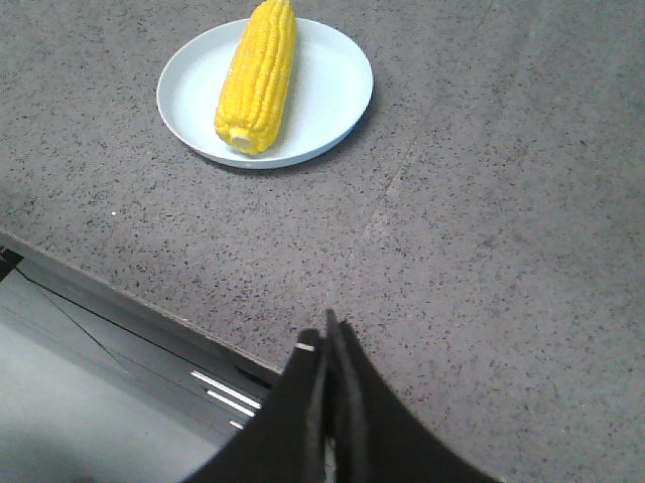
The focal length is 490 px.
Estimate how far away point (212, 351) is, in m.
0.345
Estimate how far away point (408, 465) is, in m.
0.064
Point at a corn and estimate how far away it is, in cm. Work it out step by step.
Location: (256, 85)
Endpoints: (229, 69), (289, 80)
Size in the image = sqrt((289 - 229)**2 + (80 - 69)**2) = 61 px
Physical size ~ 4.8 cm
Distance = focal length * physical size / size in the image = 490 * 4.8 / 61 = 38.6 cm
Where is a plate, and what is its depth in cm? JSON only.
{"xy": [333, 83], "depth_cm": 44.8}
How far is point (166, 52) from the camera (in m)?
0.483
